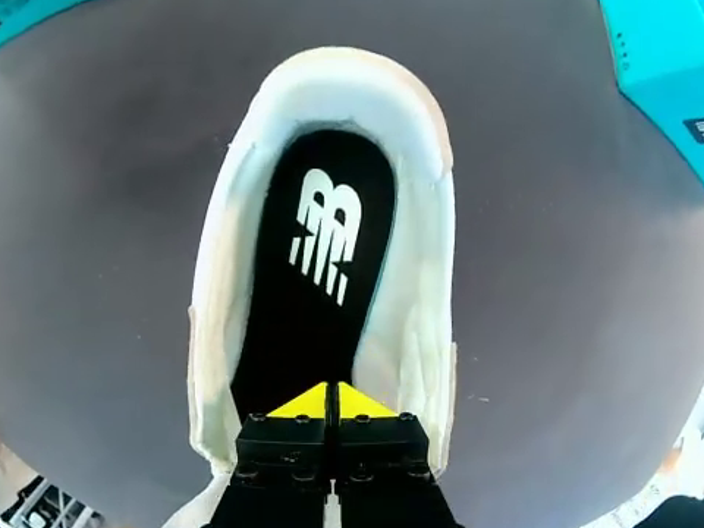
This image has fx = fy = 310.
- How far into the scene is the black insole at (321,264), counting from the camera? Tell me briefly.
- The black insole at (321,264) sits 13.3 centimetres from the camera.
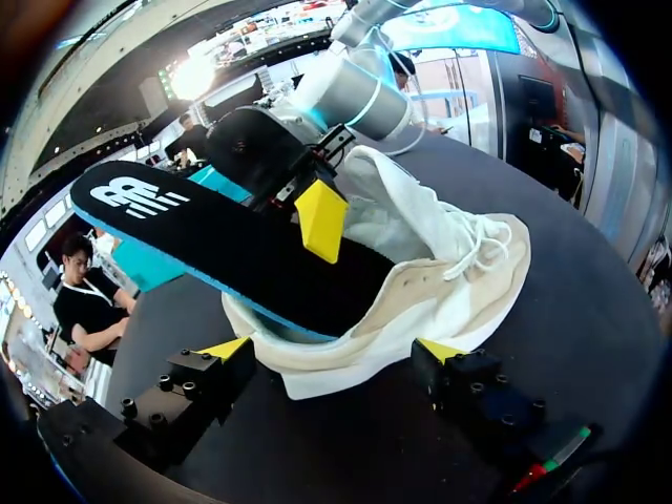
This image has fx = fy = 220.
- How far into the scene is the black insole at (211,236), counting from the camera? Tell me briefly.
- The black insole at (211,236) sits 9.4 centimetres from the camera.
